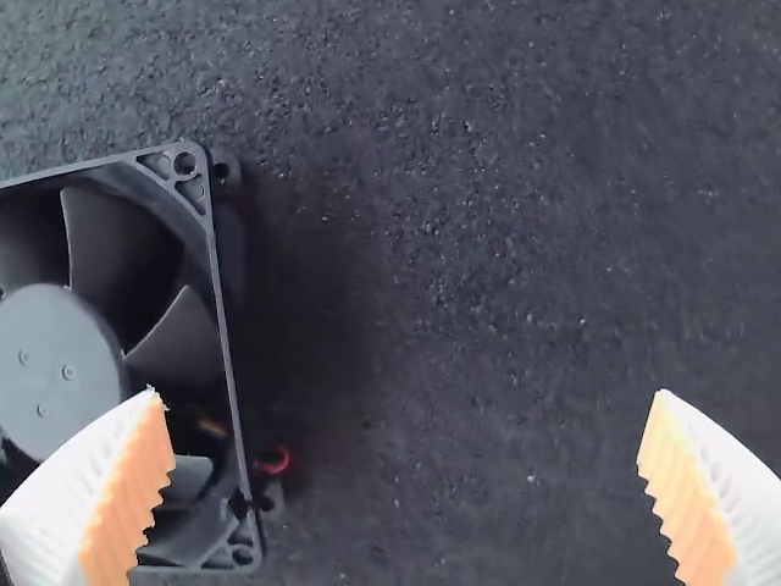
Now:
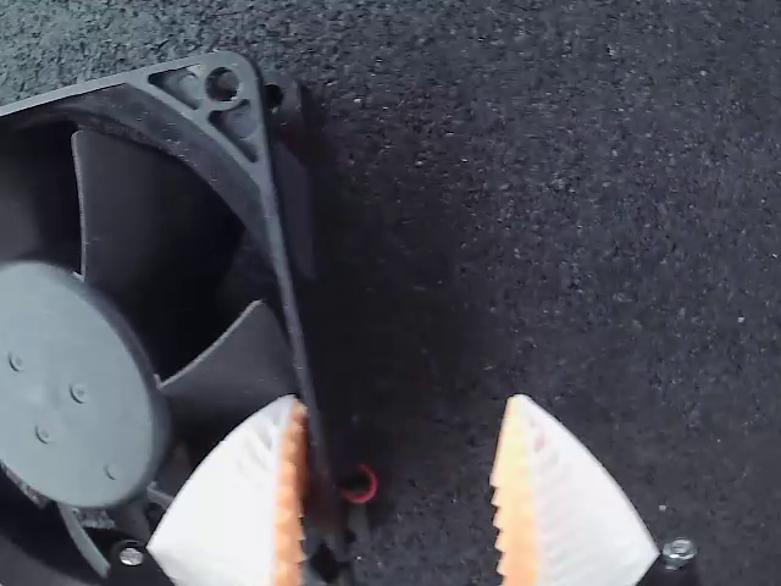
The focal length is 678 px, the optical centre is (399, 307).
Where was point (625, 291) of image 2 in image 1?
[481, 304]
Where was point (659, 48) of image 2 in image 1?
[507, 121]
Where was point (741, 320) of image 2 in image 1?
[582, 321]
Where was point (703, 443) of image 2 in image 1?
[559, 424]
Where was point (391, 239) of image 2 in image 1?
[306, 273]
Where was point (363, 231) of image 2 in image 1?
[286, 268]
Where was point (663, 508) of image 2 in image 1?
[531, 479]
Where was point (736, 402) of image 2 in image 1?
[584, 390]
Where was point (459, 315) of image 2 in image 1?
[356, 327]
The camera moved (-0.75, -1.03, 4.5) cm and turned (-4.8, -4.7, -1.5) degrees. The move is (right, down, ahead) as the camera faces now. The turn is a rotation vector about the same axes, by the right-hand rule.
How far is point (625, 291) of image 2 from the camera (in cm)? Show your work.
Same point in image 1: (481, 304)
Lens distortion: too large to triangulate
Depth by eye ≈ 11.6 cm
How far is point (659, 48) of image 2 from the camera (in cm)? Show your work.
Same point in image 1: (507, 121)
Lens distortion: too large to triangulate
Depth by eye ≈ 10.5 cm
